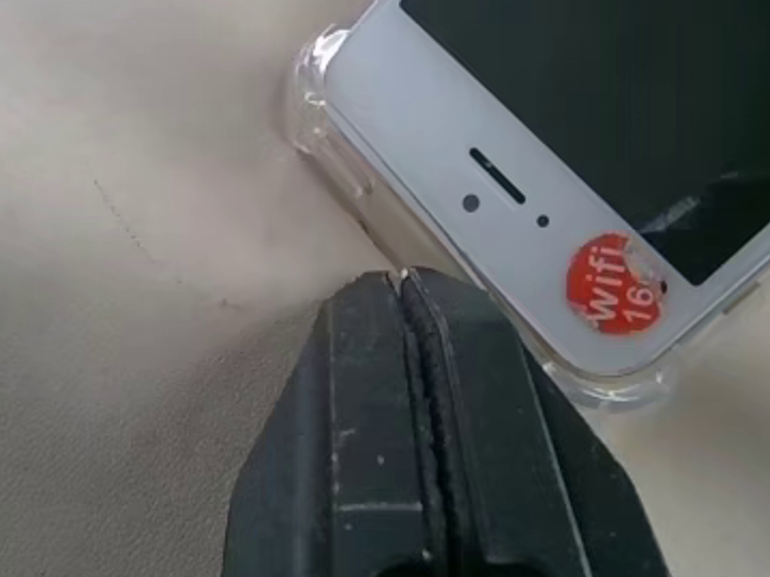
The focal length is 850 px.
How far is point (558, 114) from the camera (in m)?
0.100
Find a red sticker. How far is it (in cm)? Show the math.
Location: (614, 290)
Endpoints: (583, 248), (641, 330)
Size in the image = √((641 − 583)² + (330 − 248)²) = 100 px
True size ≈ 1.1 cm
Depth = focal length × true size ÷ size in the image = 850 × 1.1 ÷ 100 = 9.4 cm
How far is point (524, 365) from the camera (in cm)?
7.9
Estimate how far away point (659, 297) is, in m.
0.093
